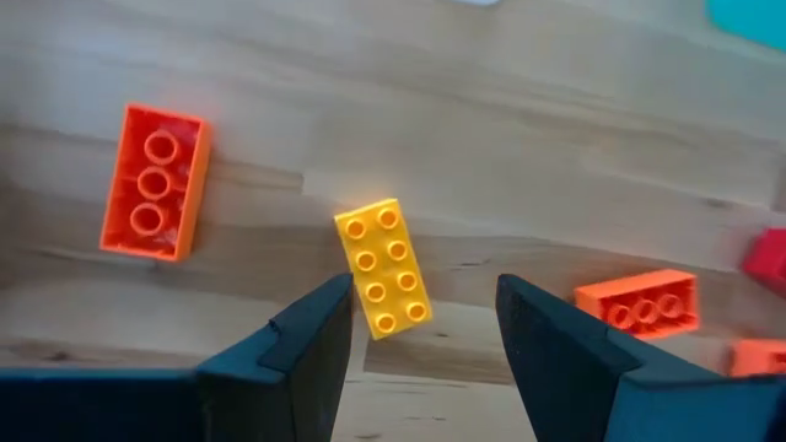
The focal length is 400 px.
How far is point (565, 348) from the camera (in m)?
0.073
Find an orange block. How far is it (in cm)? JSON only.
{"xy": [154, 201], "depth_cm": 17.7}
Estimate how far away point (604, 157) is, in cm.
23.5
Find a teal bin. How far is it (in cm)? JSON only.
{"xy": [749, 20], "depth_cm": 24.3}
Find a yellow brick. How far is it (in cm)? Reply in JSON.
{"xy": [372, 226], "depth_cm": 19.2}
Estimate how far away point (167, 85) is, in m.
0.191
